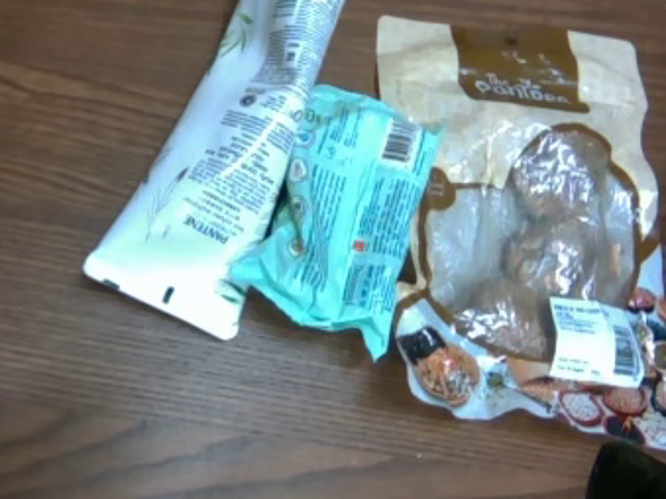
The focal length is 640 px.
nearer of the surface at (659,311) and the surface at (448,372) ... surface at (448,372)
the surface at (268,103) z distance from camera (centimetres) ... 28.5
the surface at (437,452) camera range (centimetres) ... 31.3
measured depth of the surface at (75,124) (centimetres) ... 29.8
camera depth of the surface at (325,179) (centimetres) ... 30.2
